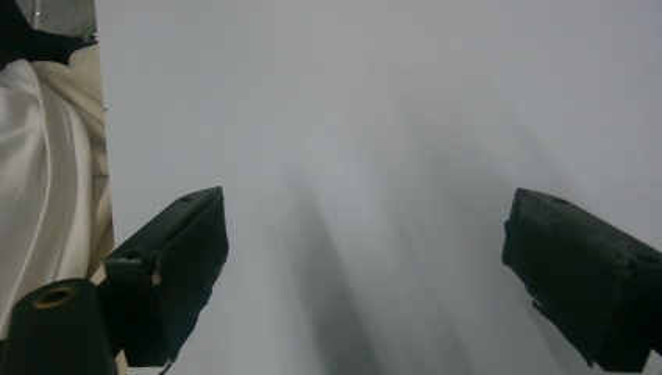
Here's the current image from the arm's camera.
distance from camera to pixel (416, 39): 19.1 cm.
range to pixel (135, 135): 19.0 cm.
pixel (199, 19) vs pixel (586, 225) farther: Pixel (199, 19).
nearer item, pixel (366, 175) vs pixel (44, 103): Pixel (366, 175).
